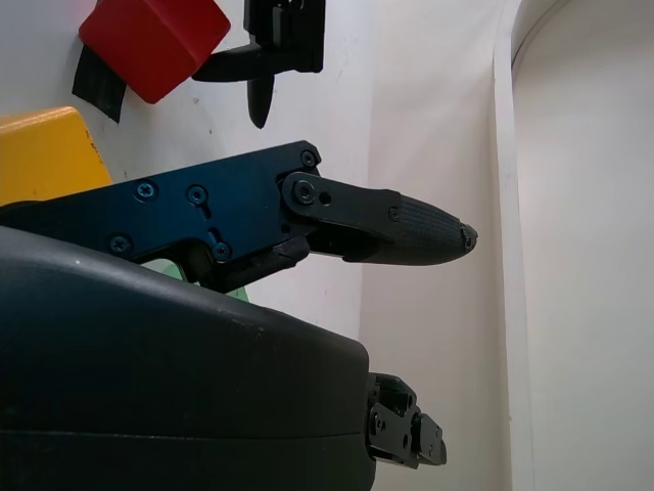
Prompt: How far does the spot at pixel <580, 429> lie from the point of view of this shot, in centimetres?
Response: Approximately 66.6 cm

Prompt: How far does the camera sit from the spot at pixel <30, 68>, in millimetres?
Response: Approximately 182 mm

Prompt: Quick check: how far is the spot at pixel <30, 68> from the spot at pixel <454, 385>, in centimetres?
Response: Approximately 72.4 cm

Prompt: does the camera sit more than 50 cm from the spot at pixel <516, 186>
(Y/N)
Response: Y

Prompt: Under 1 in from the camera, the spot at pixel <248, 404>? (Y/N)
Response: N

